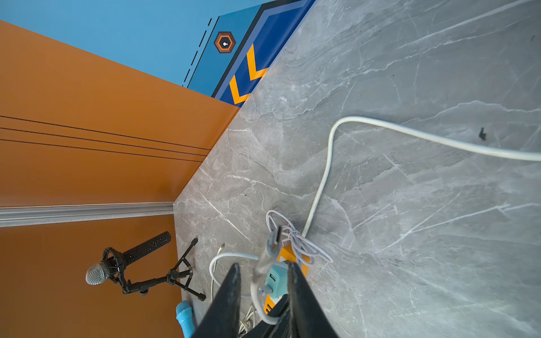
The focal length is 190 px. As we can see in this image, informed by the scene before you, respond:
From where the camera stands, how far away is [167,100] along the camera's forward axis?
0.487 meters

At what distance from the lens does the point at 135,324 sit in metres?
0.651

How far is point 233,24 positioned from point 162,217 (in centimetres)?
81.7

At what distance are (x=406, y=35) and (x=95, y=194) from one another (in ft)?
3.124

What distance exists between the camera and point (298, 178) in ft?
1.217

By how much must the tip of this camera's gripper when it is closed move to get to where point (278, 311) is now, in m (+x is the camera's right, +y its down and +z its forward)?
(0.012, 0.069, 0.072)

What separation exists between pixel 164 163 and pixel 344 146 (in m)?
0.610

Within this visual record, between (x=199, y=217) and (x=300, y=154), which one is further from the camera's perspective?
(x=199, y=217)

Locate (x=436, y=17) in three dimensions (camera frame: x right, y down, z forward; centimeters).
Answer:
(21.5, -17.3, 23.7)

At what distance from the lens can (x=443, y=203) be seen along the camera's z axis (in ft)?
0.712

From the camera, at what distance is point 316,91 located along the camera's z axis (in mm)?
359

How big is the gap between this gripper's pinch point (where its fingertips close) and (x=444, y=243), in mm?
237

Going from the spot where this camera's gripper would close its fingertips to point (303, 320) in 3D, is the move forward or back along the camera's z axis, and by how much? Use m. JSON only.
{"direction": "back", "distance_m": 0.032}

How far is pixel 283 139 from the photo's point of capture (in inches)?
16.16

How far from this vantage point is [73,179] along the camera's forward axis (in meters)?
0.596

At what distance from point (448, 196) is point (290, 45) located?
37.8 centimetres

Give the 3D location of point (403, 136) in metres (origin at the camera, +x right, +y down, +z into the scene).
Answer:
(0.185, -0.035, 0.251)

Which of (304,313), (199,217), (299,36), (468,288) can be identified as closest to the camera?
(304,313)

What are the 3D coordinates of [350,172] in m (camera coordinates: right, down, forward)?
(0.136, 0.011, 0.298)

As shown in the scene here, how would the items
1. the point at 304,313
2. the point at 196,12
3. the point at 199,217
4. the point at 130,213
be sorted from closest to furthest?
the point at 304,313 < the point at 196,12 < the point at 199,217 < the point at 130,213

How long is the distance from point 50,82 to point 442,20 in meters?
0.656

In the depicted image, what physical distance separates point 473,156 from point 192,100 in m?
0.542

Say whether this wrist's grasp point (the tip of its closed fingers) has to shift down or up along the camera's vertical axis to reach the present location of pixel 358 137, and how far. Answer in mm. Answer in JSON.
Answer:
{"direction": "up", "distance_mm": 90}

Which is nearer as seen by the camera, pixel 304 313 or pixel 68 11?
pixel 304 313

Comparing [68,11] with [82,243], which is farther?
[82,243]

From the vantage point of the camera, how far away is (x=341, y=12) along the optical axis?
335 mm

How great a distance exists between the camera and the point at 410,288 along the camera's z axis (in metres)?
0.232
